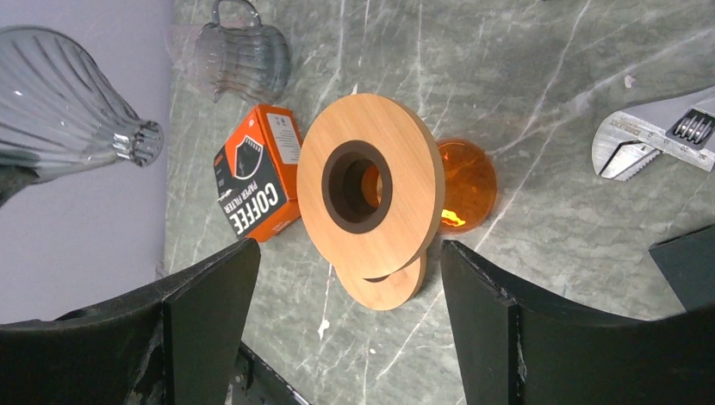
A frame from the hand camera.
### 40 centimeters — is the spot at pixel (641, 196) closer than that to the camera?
Yes.

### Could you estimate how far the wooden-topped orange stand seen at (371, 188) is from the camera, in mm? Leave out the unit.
271

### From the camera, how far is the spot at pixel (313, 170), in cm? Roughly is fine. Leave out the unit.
27

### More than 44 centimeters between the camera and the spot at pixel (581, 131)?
No.

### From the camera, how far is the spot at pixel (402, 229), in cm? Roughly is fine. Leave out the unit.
22

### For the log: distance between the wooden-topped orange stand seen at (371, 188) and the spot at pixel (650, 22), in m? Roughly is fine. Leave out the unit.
0.22

